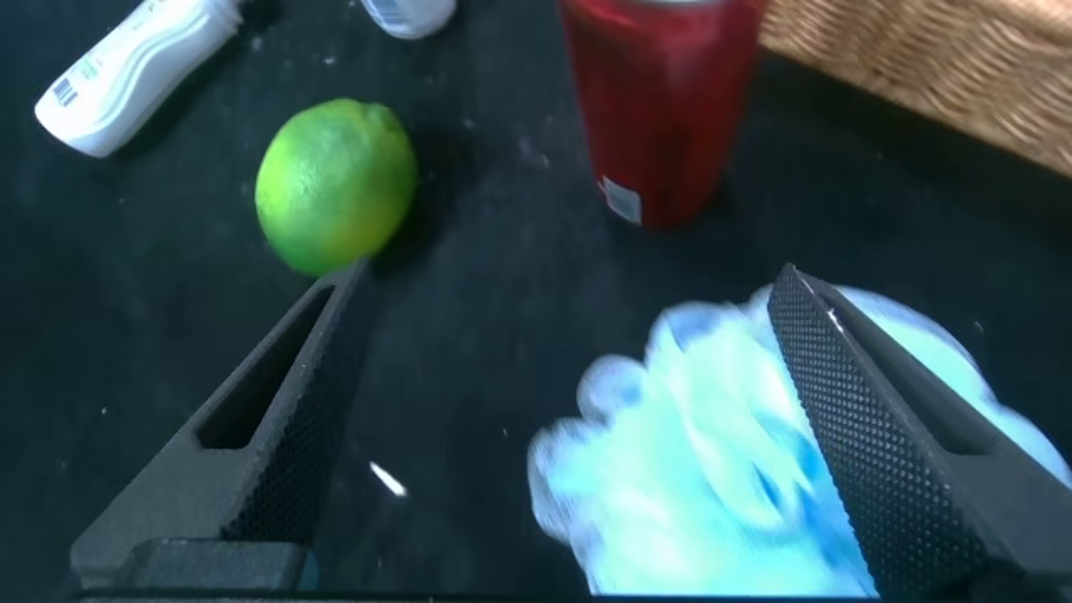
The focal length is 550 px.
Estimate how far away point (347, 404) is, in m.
0.10
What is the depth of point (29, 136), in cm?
34.4
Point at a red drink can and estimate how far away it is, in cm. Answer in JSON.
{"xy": [664, 52], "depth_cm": 12.7}
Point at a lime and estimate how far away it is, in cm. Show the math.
Pixel: (337, 176)
Opposite edges: (258, 216), (413, 151)
Size in the image = √((413 - 258)² + (216 - 151)²) = 168 px
Actual size ≈ 7.2 cm
Depth = focal length · actual size / size in the image = 550 · 7.2 / 168 = 23.6 cm
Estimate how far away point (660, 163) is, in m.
0.18
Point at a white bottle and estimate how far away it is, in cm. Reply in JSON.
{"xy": [103, 99], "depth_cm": 29.5}
